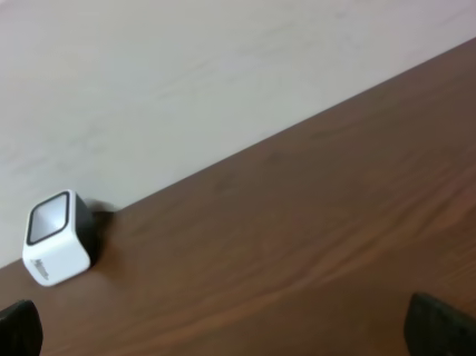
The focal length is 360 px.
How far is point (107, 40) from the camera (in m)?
0.503
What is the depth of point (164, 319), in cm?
36.7
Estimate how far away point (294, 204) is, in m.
0.428
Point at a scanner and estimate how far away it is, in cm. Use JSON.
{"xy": [59, 236], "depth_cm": 48.7}
